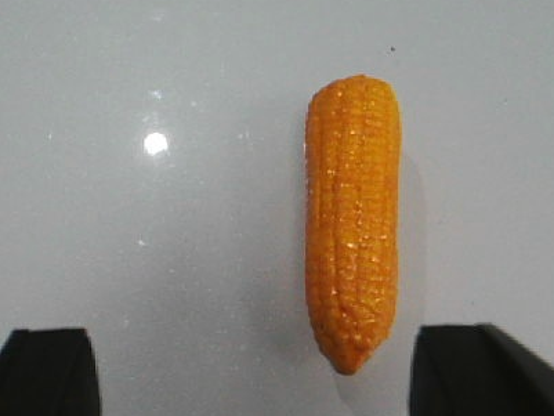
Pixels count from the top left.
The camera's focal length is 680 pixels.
Compare the depth of the spot at pixel (370, 67) and the spot at pixel (144, 375). Which is farther?
Farther: the spot at pixel (370, 67)
Say the depth of the spot at pixel (540, 166).
The depth is 338mm.
depth of the spot at pixel (57, 235)
Roughly 338mm.
Say how far the spot at pixel (470, 116) is from the spot at pixel (540, 166).
Straight line: 41mm.
From the spot at pixel (370, 67), how far is the spot at pixel (144, 375)?
Estimated: 197mm.
Distance, the spot at pixel (239, 306) to the spot at pixel (98, 259)?
Estimated: 75mm.
Check whether the distance from the camera to the spot at pixel (239, 306) exceeds 600mm. Reply YES or NO.
NO
Could you check if the spot at pixel (470, 116) is closer to the camera than 200mm? Reply YES or NO.
NO
